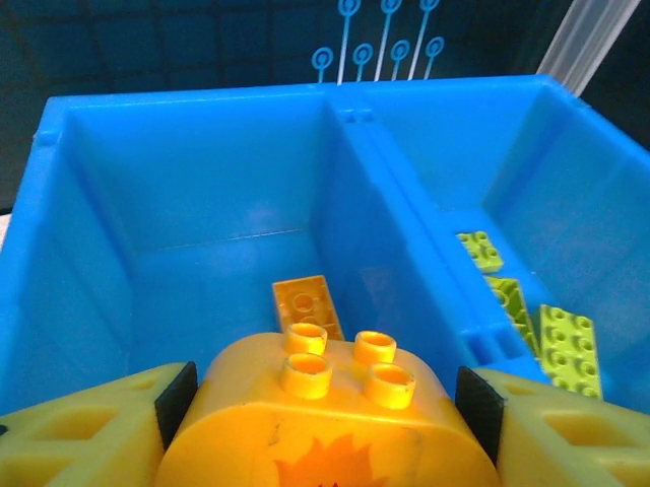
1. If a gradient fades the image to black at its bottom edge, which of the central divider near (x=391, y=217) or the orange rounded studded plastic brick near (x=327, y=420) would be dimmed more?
the orange rounded studded plastic brick
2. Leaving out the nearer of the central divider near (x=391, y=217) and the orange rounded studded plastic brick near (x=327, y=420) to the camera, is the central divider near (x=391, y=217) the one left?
yes
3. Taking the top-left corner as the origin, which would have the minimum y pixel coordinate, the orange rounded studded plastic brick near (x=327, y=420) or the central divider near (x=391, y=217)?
the central divider
